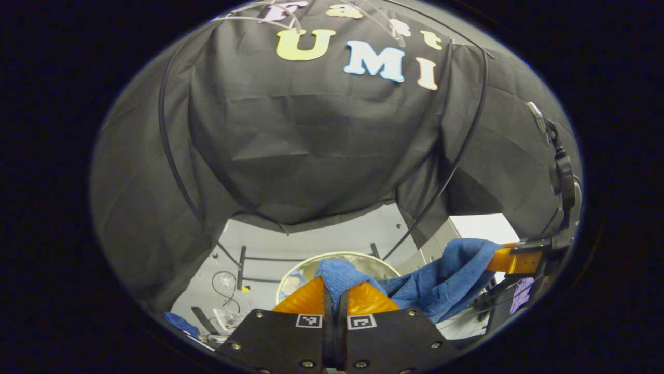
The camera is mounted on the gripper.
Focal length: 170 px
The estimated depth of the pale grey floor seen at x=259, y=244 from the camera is 0.830 meters.
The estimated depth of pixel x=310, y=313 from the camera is 0.072 meters.
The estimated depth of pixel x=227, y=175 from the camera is 0.836 meters.
